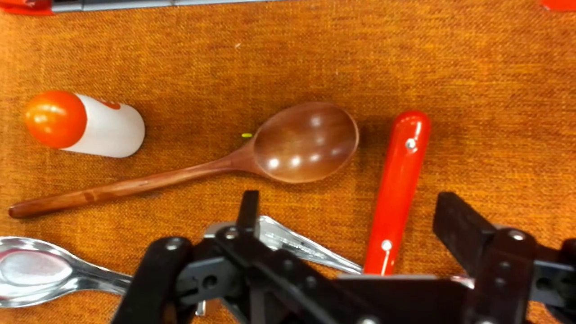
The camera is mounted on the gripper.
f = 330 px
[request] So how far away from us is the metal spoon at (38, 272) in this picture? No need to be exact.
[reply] Estimated at 20 cm.
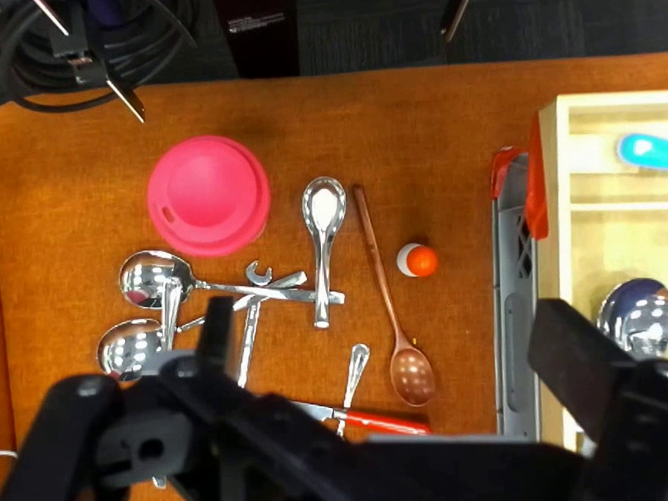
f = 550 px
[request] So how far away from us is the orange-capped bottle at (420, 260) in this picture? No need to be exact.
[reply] Estimated at 52 cm.
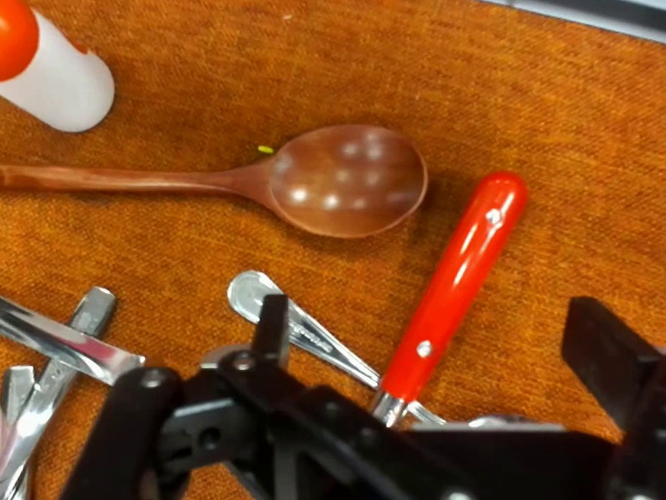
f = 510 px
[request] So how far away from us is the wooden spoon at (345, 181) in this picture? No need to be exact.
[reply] Estimated at 18 cm.
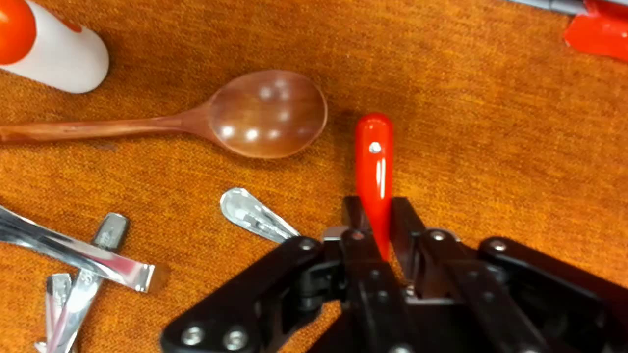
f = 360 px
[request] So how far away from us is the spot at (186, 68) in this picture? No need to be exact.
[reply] Estimated at 18 cm.
